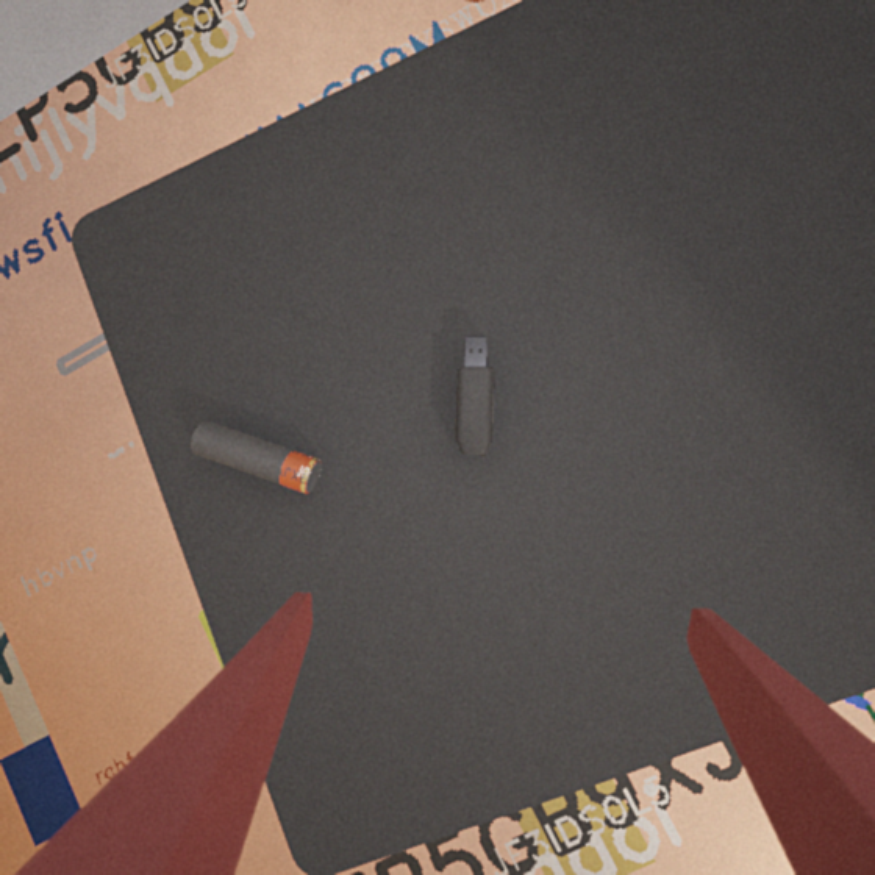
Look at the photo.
What is the vertical displacement of point [483, 277] from the gripper axis in the end effector's frame? (Unit: cm) up 5.1 cm
What is the vertical displacement of point [394, 228] from the gripper axis in the end effector's frame? (Unit: cm) up 6.9 cm
Looking at this frame, should the TCP go left to align with the battery? True or false? true
Relative to the hand, does point [394, 228] fall on the left or right? left
Is point [263, 444] less than 6 cm away from the gripper tips or not? True or false? false
remaining TCP advance to the battery? (Unit: cm) 11.9 cm
i need the depth for point [483, 277]
(Unit: cm) 23.2 cm
if the hand moves 6.8 cm straight ahead, does it still fall short of point [394, 228]
True or false? true
